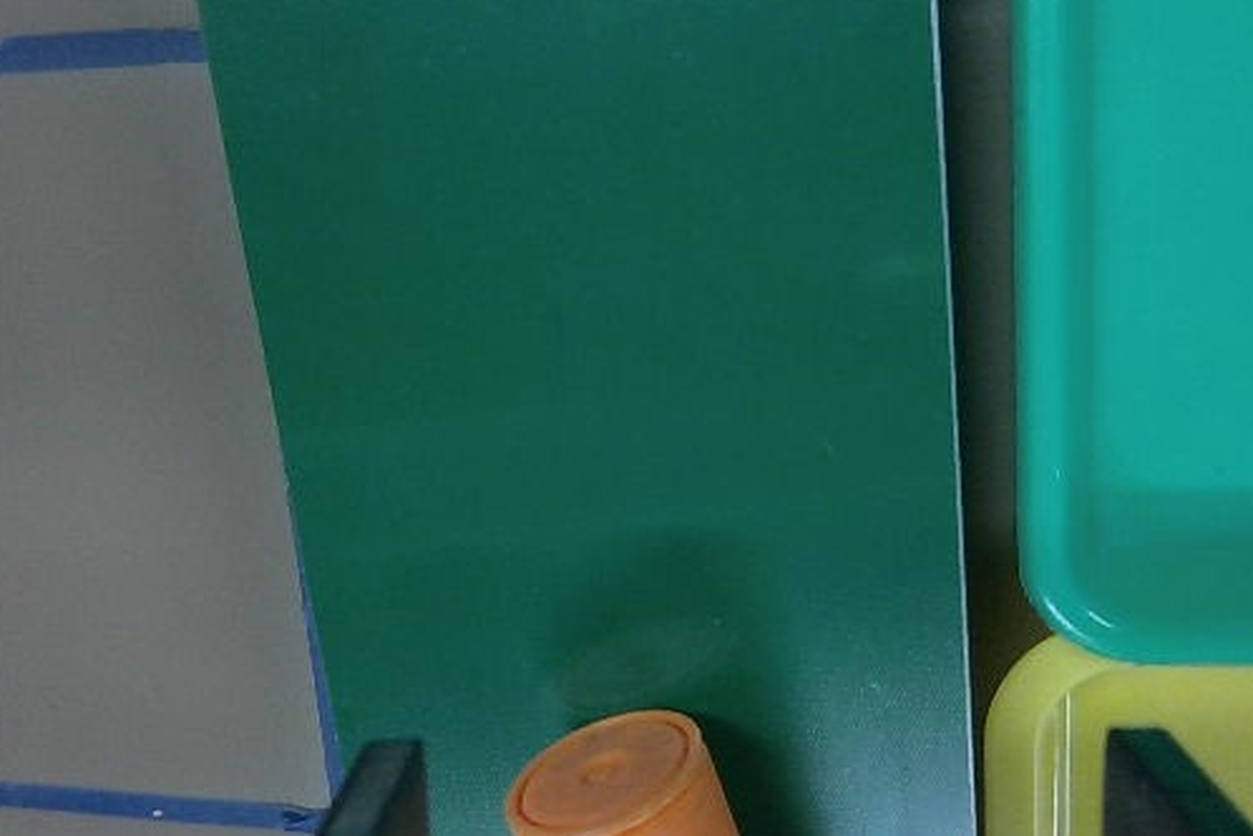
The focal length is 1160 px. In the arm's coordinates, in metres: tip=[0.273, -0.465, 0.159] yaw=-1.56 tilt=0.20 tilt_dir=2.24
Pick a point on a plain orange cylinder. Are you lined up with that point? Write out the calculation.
Plain orange cylinder: pixel (625, 834)
Where the gripper would land: (797, 524)
Error right in the image ≈ -0.033 m
Error up in the image ≈ -0.055 m
Image right, in the arm's axes = (cos(yaw), sin(yaw)) = (cos(-1.56), sin(-1.56)) = (0.011, -1.000)
Image up, in the arm's axes = (-sin(yaw), cos(yaw)) = (1.000, 0.011)
Move = error right × image right + error up × image up = -0.033 × (0.011, -1.000) + (-0.055) × (1.000, 0.011) = (-0.055, 0.032) m
Target = tip + move = (0.273, -0.465) + (-0.055, 0.032) = (0.218, -0.433) m
Length of the move = √((-0.055)² + 0.032²) = 0.064 m
Lined up (within 0.02 m)? 0.064 ≥ 0.02, so no
